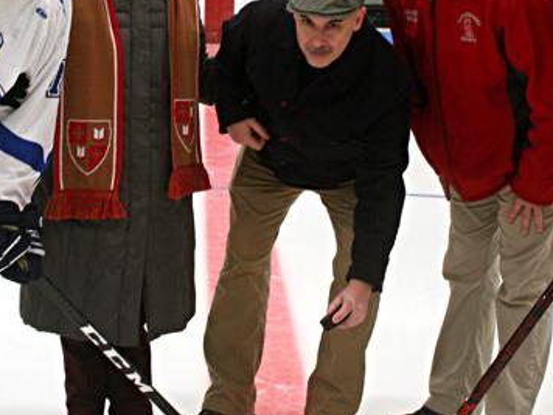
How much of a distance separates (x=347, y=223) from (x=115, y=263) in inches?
19.9

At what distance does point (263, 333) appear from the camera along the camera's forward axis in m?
3.13

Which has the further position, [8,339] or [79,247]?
[8,339]

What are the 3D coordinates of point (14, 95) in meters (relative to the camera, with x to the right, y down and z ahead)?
(-0.51, -0.22, 2.69)

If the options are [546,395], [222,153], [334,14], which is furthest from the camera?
[222,153]

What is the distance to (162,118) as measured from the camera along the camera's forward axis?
293 cm

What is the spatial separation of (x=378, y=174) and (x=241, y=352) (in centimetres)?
55

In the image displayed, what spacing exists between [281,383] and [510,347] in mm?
792

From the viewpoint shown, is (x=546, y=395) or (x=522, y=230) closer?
(x=522, y=230)

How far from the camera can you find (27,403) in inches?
128

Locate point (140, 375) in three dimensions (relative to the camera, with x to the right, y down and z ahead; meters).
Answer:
(-0.28, 0.35, 2.85)

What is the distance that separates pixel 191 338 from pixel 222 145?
306 cm

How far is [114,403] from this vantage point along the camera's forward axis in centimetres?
304

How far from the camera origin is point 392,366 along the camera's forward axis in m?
3.62

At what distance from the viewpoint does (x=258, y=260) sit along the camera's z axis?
10.1 ft

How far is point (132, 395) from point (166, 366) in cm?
51

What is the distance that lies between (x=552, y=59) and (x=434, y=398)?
0.87 m

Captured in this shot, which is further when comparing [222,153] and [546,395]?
[222,153]

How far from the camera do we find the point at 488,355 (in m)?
3.17

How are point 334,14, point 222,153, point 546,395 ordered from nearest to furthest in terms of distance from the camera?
point 334,14
point 546,395
point 222,153

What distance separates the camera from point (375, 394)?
11.2 ft

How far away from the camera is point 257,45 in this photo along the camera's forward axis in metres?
2.86

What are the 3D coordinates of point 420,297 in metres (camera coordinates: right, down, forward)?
(0.45, 0.28, 4.28)
